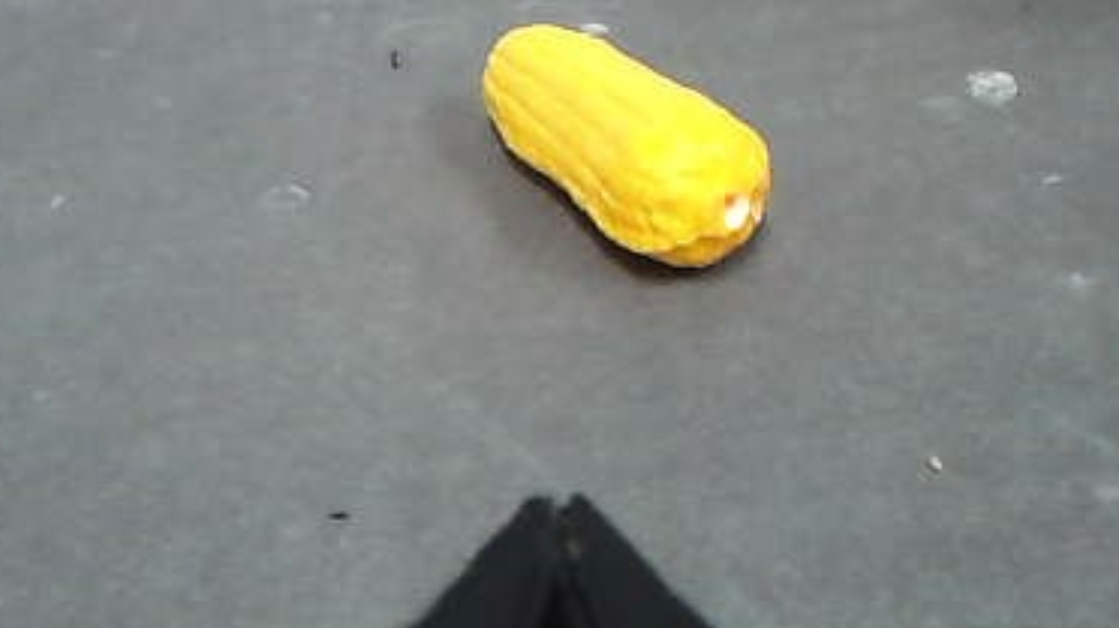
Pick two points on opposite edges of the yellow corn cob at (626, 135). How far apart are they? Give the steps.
Physical size ≈ 4.6 cm
Edges: (583, 211), (661, 75)
Size in pixels = sqrt((661 - 583)^2 + (211 - 75)^2) = 157 px
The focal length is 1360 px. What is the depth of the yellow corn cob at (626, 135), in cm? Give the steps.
Distance from the camera = focal length * physical size / size in pixels = 1360 * 4.6 / 157 = 39.8 cm
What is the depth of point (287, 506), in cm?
30.7
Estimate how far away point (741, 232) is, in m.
0.358
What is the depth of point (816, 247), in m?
0.377
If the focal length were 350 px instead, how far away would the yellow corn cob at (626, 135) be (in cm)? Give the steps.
Distance from the camera = focal length * physical size / size in pixels = 350 * 4.6 / 157 = 10.3 cm
